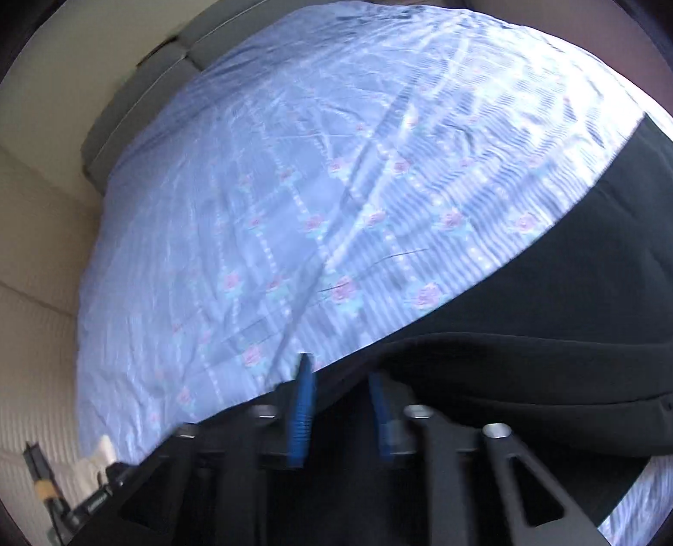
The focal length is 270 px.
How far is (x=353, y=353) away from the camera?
179 mm

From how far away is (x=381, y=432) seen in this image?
0.239 feet

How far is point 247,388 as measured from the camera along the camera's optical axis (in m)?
0.206

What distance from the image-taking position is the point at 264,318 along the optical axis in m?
0.227

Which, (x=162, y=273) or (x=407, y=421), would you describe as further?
(x=162, y=273)

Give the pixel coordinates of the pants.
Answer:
[551, 316]

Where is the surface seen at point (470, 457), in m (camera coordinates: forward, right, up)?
(0.058, 0.041, -0.055)

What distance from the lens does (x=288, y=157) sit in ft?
1.009

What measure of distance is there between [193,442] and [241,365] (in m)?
0.164

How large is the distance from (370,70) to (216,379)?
1.572 feet

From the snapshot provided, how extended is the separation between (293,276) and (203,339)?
12.5cm

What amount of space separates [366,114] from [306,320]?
0.835ft

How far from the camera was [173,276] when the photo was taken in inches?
12.66

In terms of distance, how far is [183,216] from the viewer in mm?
374

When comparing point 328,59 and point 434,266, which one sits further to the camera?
point 328,59

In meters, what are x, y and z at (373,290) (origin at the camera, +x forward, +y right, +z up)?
(0.196, 0.028, -0.013)

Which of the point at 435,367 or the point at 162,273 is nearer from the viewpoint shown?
the point at 435,367

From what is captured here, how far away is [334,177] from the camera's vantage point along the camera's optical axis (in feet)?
0.851
